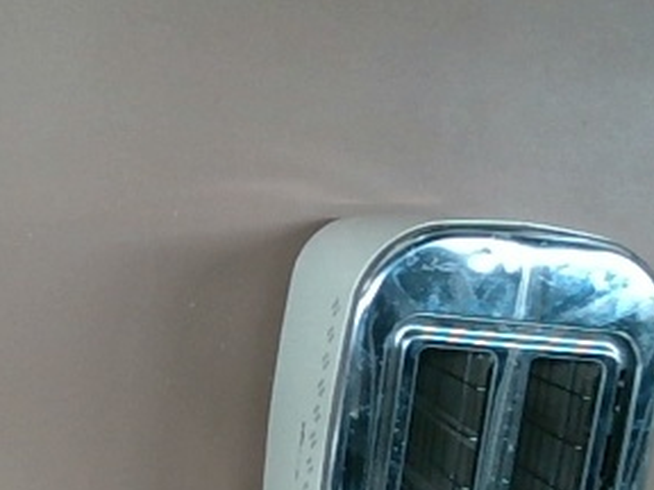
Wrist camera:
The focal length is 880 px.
Query: For this image, is the camera closer to pixel (446, 311) or not, when compared with pixel (425, 112)?
Options: Yes | No
Result: Yes
Query: Which is closer: pixel (355, 429), pixel (173, 144)?
Options: pixel (355, 429) | pixel (173, 144)
Result: pixel (355, 429)
Query: How far into the scene is pixel (548, 448), counting from the camera?
Options: 0.467 m | 0.282 m
Result: 0.467 m
Query: Between pixel (173, 144) and pixel (312, 5), what's the distance?
Options: 0.033 m | 0.062 m | 0.118 m
Result: 0.118 m
Query: Is pixel (312, 5) in excess of 0.8 m from the lens?
Options: No | Yes
Result: No
Query: Camera-to-pixel (241, 479) range?
Options: 1.139 m | 0.570 m
Result: 0.570 m
